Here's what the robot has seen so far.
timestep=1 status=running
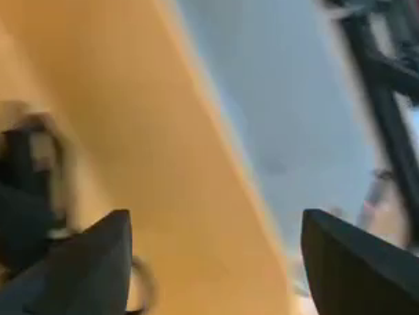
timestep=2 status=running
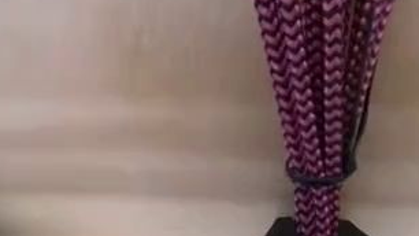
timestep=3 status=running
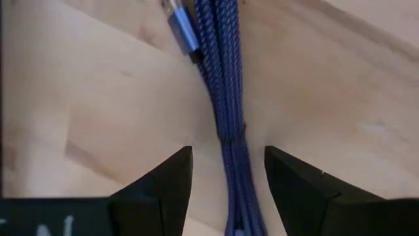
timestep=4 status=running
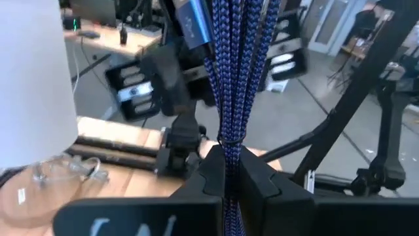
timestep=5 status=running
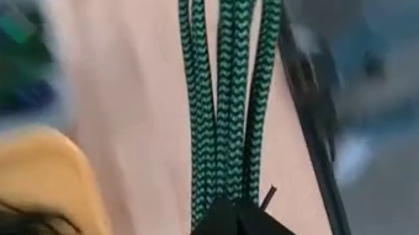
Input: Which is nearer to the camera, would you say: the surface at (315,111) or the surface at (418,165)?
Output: The surface at (315,111)
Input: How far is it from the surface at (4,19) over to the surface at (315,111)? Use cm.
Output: Approx. 31.7 cm
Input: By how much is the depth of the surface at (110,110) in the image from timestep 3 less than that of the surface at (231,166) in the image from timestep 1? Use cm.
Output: 6.2 cm
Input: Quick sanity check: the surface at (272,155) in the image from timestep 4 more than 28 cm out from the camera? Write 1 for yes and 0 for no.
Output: 1
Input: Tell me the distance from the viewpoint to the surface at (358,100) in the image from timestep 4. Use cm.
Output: Approx. 47.6 cm
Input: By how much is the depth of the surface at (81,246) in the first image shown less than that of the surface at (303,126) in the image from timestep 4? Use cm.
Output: 278.2 cm
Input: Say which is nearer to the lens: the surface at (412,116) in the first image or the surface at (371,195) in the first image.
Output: The surface at (371,195) in the first image
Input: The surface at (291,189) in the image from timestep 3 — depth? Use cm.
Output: Approx. 7.8 cm
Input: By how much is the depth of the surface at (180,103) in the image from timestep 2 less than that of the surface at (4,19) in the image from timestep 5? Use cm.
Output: 26.3 cm
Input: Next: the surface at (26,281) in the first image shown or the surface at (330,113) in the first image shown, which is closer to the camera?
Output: The surface at (26,281) in the first image shown
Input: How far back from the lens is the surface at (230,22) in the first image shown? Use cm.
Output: Approx. 30.1 cm
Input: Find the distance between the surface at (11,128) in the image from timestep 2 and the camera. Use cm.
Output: Approx. 11.0 cm
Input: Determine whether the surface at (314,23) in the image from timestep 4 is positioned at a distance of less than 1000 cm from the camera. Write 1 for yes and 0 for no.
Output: 1
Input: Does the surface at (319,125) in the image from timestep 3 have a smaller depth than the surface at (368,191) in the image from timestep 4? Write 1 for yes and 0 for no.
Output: 1
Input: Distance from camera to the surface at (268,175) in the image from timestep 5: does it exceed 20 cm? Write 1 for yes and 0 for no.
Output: 1
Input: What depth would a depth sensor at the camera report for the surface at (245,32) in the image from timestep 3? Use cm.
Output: Approx. 9.4 cm
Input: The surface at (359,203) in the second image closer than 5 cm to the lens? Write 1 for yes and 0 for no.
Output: 0
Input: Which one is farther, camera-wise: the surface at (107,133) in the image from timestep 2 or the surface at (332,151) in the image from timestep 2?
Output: The surface at (107,133) in the image from timestep 2
